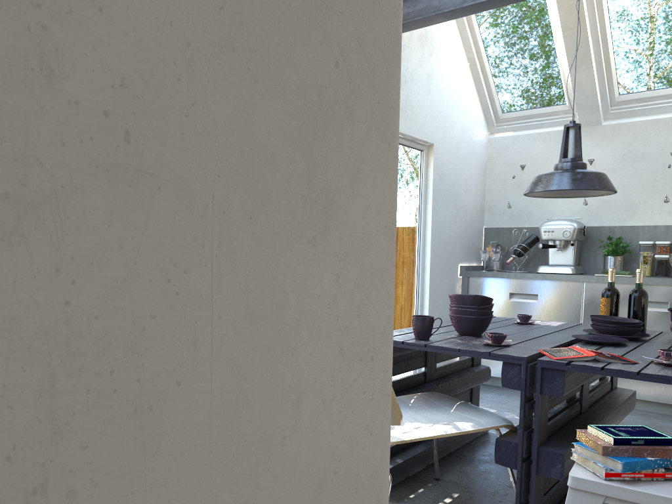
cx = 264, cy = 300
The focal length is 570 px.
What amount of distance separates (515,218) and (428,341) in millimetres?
3504

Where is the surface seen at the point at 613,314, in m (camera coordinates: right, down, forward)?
(1.90, 0.07, 3.14)

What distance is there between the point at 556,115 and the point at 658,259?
5.20 feet

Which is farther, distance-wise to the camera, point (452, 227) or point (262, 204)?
point (452, 227)

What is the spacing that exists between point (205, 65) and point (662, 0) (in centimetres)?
516

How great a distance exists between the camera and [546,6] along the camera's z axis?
466cm

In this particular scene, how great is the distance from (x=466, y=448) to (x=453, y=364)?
521 mm

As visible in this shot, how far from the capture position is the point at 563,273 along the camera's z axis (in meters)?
5.07

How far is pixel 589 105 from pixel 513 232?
123 centimetres

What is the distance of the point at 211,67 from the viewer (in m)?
0.58

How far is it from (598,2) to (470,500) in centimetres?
400

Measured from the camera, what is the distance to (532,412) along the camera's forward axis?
234 cm

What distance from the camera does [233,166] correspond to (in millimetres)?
614

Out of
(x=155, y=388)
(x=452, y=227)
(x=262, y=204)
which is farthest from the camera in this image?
(x=452, y=227)

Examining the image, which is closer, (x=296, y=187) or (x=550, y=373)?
(x=296, y=187)

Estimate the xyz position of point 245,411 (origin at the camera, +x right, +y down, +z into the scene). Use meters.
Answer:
(-0.02, 0.13, 0.65)

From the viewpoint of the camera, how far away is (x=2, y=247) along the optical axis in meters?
0.44

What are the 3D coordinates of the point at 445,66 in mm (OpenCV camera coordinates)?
(1569, -2006, 4914)

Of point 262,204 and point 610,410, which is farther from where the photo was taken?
point 610,410

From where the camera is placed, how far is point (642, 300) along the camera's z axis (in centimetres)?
305

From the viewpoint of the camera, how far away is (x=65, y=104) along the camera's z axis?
47 cm

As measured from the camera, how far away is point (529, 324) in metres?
3.40

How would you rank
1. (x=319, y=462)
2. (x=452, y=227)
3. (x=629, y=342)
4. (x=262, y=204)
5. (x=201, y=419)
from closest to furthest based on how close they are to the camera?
(x=201, y=419)
(x=262, y=204)
(x=319, y=462)
(x=629, y=342)
(x=452, y=227)
